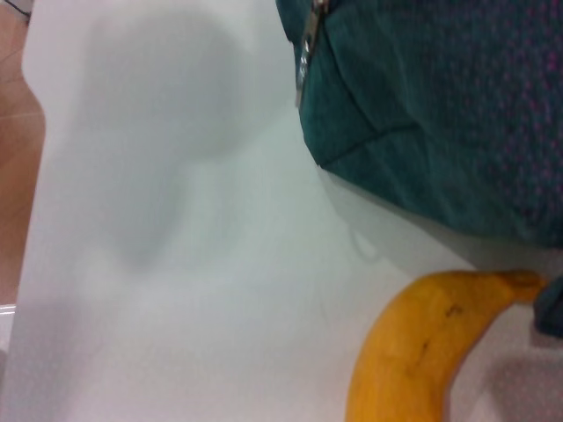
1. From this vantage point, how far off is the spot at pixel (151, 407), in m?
0.248 m
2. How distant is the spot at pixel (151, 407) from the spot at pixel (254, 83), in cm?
19.0 cm
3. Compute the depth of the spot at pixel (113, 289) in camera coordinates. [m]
0.277 m
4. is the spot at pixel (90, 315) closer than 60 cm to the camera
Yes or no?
yes
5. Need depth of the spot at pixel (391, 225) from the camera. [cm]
27.5 cm
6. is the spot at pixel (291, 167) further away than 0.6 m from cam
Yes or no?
no
